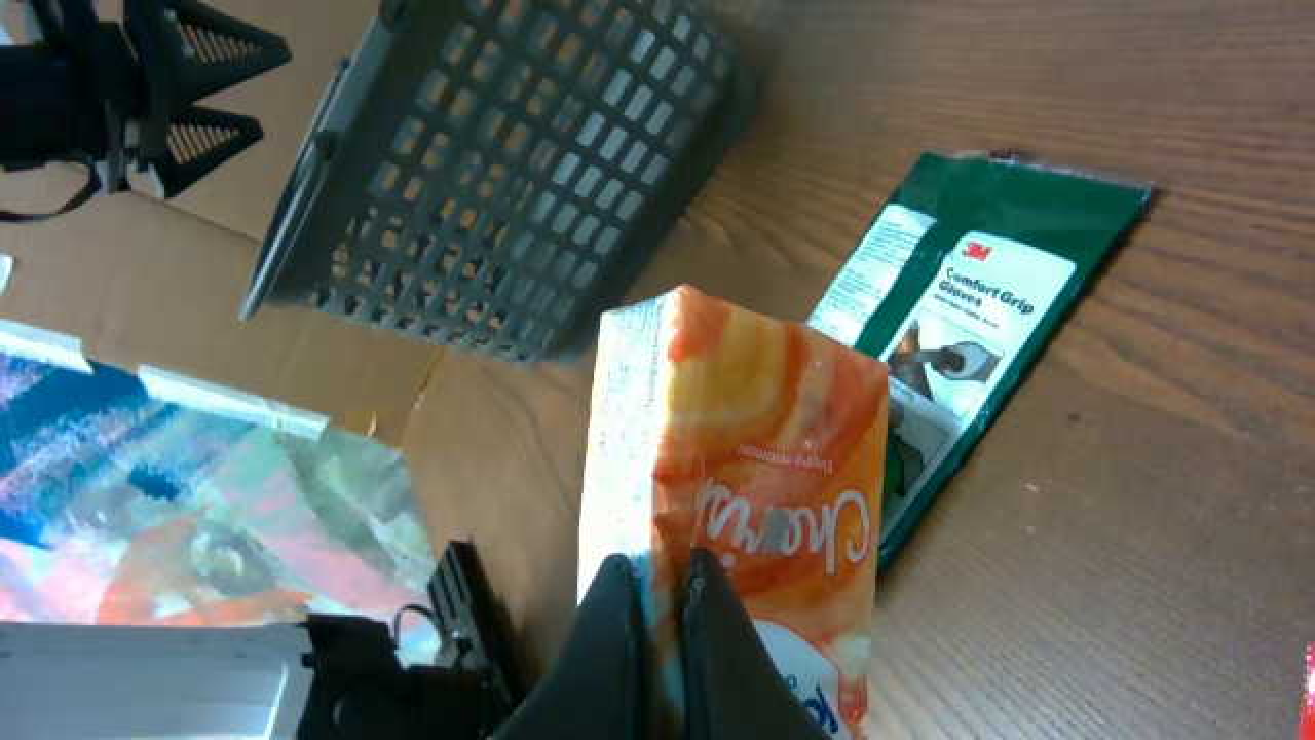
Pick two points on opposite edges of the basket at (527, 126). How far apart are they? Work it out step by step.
Physical size ≈ 29.8 cm
Opposite edges: (308, 134), (692, 196)
Size in pixels = √((692 − 308)² + (196 − 134)²) = 389 px
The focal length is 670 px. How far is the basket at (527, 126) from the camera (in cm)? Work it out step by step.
Depth = focal length × physical size / size in pixels = 670 × 29.8 / 389 = 51.3 cm
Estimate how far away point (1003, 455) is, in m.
0.306
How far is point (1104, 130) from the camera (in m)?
0.321
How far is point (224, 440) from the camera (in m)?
0.907
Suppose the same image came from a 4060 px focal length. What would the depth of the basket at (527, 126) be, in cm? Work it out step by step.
Depth = focal length × physical size / size in pixels = 4060 × 29.8 / 389 = 311.0 cm
